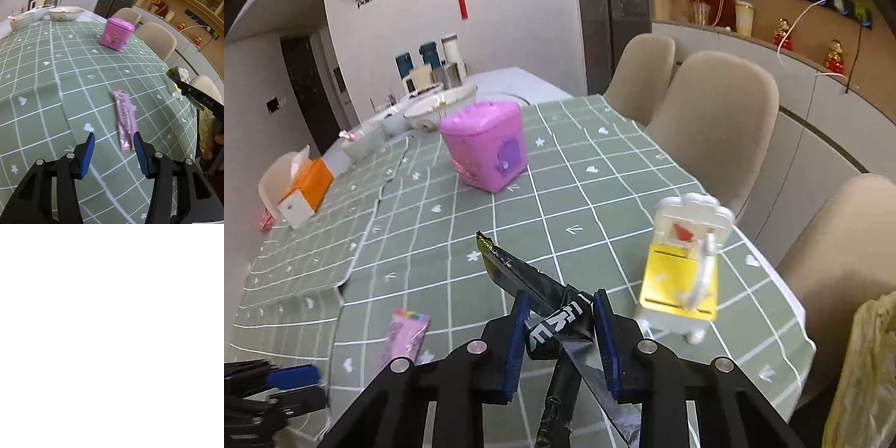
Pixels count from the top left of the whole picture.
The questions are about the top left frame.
How far back from the lens is the pink toy bin at (116,33) (metres)? Return JSON. Answer: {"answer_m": 0.235}
How far back from the lens is the point at (64,119) (metres)? Return JSON. Answer: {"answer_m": 0.150}
How far back from the lens is the point at (136,88) (metres)? Return JSON. Answer: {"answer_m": 0.238}
